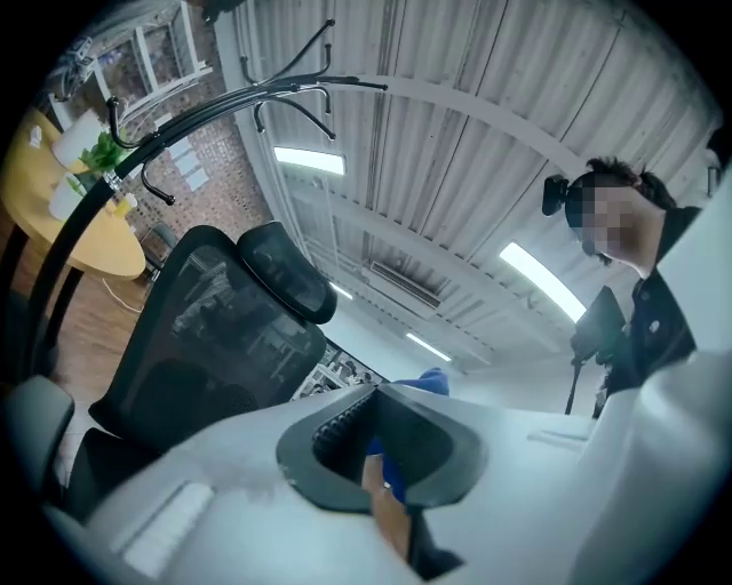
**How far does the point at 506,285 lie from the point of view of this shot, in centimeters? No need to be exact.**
Close to 199 cm.

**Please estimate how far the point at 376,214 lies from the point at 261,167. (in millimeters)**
Roughly 2054 mm in a straight line.

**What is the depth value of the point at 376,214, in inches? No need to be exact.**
Its depth is about 93 in.

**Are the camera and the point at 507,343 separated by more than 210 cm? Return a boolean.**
True

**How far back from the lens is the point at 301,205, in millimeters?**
Roughly 2890 mm.

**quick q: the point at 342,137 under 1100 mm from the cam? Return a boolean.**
False

